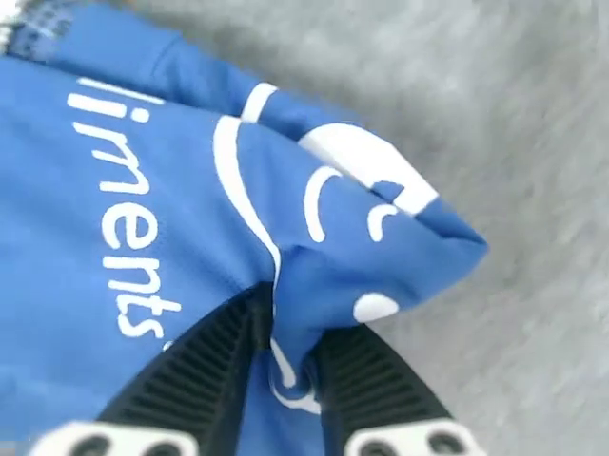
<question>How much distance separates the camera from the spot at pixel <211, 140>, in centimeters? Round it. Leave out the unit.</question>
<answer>12</answer>
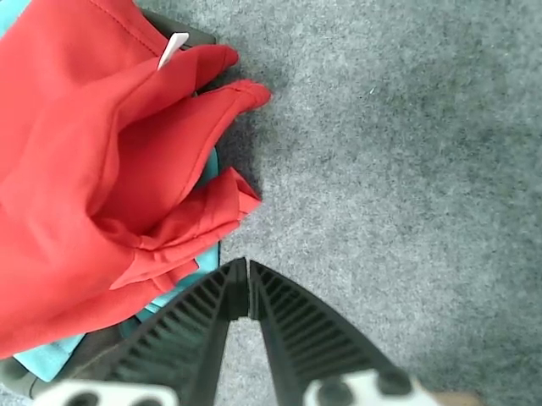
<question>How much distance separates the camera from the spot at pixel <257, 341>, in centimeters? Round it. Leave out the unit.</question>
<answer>26</answer>
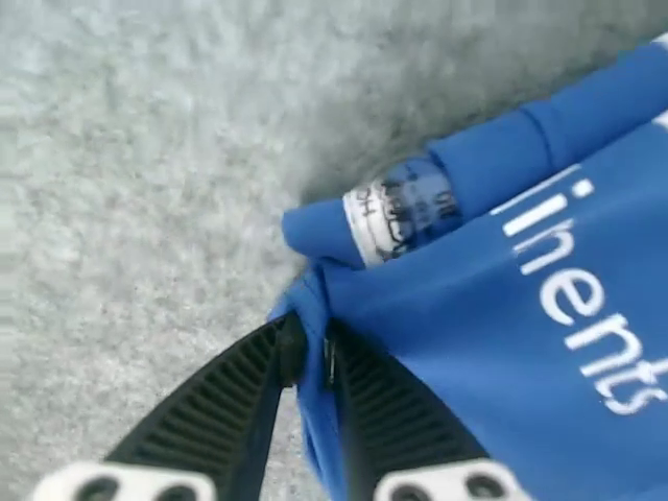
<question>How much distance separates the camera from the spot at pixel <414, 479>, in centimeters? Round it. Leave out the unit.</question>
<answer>8</answer>
